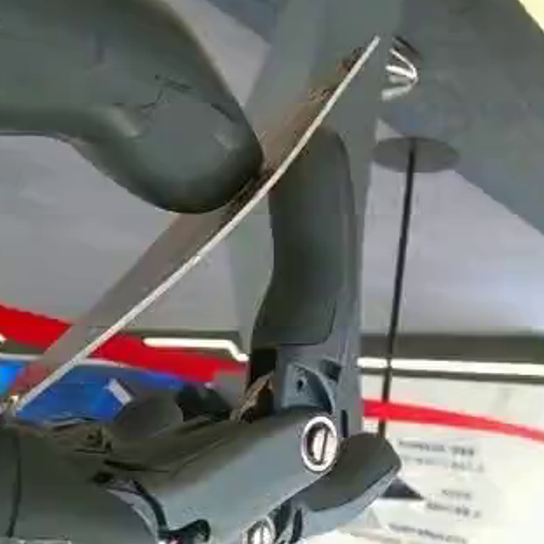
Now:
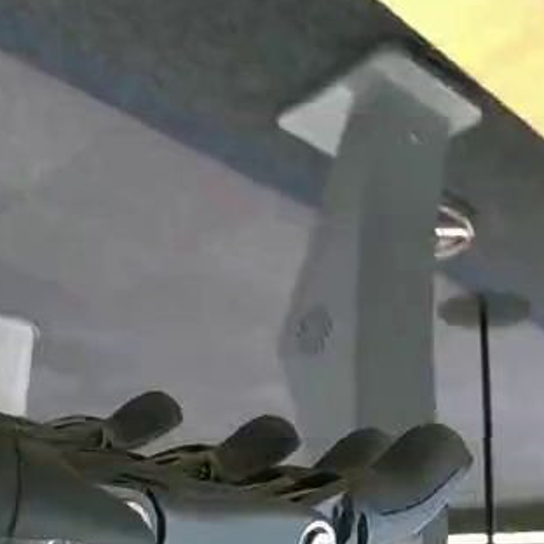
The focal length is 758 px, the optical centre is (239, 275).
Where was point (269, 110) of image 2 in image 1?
out of view
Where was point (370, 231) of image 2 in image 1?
[321, 71]
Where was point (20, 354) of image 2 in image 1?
out of view
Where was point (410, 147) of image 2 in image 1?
out of view
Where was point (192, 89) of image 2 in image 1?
out of view
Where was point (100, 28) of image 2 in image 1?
out of view
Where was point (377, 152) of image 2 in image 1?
out of view
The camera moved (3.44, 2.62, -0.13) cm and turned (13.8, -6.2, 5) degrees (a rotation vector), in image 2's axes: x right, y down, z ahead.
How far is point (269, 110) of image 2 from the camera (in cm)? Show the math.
Match in image 1: out of view, so can't triangulate
Depth ~ 154.2 cm
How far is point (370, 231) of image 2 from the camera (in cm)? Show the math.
Match in image 1: (321, 71)
Lens distortion: small
Corrected for the turn = (321, 71) rotated by (-13.8, 6.2, -5) degrees = (391, 247)
Shift in x = 391 - 370 = 21 px
Pixels from centre = 391 - 239 = 152 px
Depth = (focal length * move right - pixels from centre * move ahead) / shift = (758 * 3.44 - 152 * (-0.13)) / 21 = (2607.52 - (-19.76)) / 21 = 2627.28 / 21 = 125.1 cm
